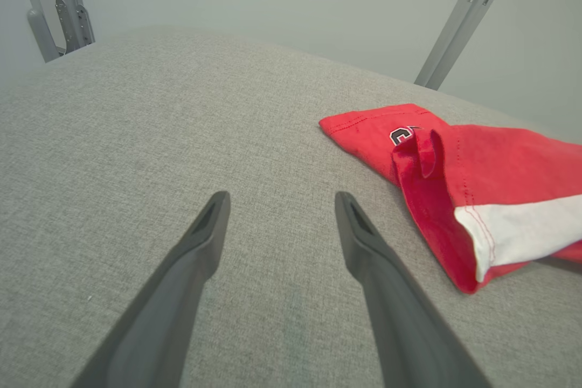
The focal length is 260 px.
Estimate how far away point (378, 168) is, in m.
0.209
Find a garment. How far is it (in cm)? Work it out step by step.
Pixel: (510, 190)
Edges: (452, 280), (484, 126)
Apparent size = sqrt((484 - 452)^2 + (280 - 126)^2) = 157 px
Actual size: about 10.5 cm
Distance = focal length * actual size / apparent size = 260 * 10.5 / 157 = 17.4 cm
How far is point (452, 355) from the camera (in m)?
0.053
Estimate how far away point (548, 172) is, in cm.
17.6
